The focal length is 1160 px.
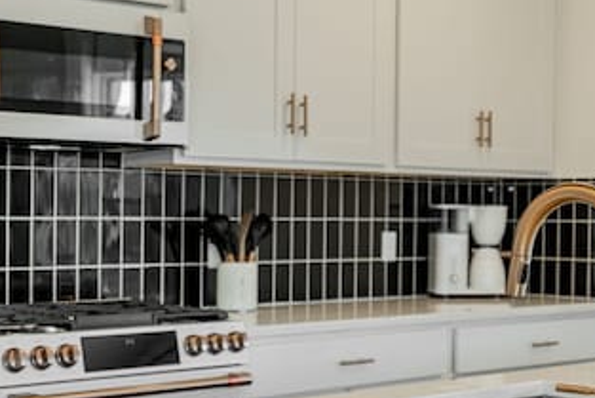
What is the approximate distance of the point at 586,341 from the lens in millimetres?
4174

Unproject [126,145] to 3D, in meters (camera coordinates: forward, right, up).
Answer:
(3.34, -0.49, 0.15)

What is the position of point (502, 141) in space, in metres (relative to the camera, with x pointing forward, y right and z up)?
(4.29, 0.76, 0.21)

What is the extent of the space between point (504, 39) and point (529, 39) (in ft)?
0.48

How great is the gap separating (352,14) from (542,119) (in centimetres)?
103

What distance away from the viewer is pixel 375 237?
4325 mm

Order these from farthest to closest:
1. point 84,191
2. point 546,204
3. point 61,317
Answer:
point 84,191, point 61,317, point 546,204

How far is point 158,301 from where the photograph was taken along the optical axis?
146 inches

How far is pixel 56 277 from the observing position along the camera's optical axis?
352 centimetres

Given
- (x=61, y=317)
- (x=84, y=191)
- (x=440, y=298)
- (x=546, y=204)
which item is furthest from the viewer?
(x=440, y=298)

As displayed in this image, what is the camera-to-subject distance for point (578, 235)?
4485 millimetres

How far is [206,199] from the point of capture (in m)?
3.85

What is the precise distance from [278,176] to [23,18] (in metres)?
1.23

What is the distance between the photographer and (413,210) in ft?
14.6

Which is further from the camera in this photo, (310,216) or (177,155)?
(310,216)

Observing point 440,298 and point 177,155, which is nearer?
point 177,155

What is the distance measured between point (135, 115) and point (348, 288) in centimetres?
130

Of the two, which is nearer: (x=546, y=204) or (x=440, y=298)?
(x=546, y=204)

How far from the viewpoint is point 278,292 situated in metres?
4.02

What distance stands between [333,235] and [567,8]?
1297mm

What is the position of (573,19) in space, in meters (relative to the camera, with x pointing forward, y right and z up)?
(4.48, 1.07, 0.69)

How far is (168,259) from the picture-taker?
12.3 ft

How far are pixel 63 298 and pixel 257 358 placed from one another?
0.67m
